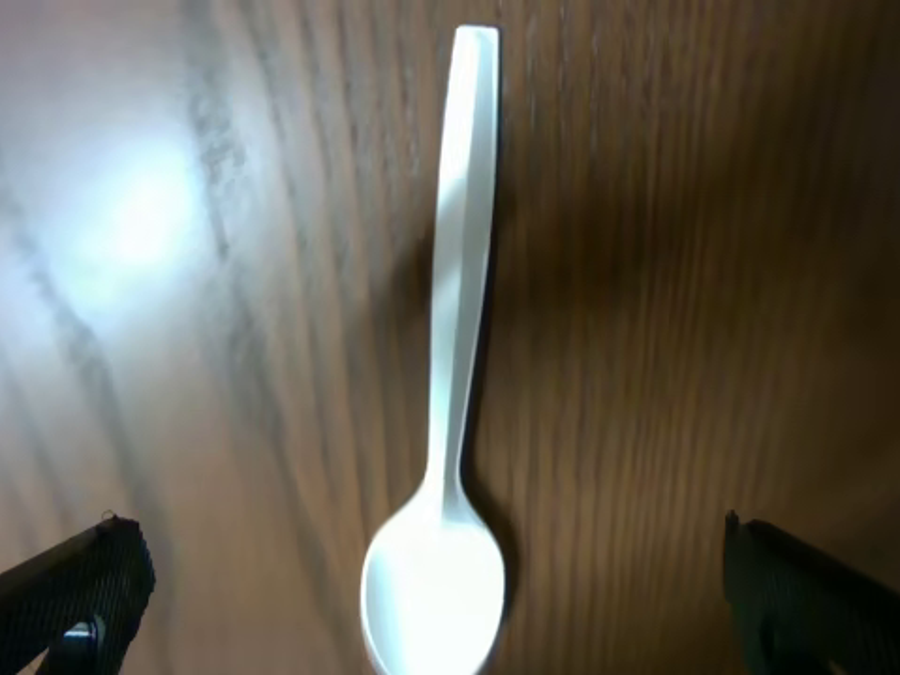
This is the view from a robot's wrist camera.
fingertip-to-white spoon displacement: 0.2 cm to the right, then 5.4 cm down, then 5.0 cm forward.
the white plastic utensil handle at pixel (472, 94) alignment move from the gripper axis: 0.9 cm to the right, then 6.3 cm up.
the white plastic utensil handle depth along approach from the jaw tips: 5.6 cm.
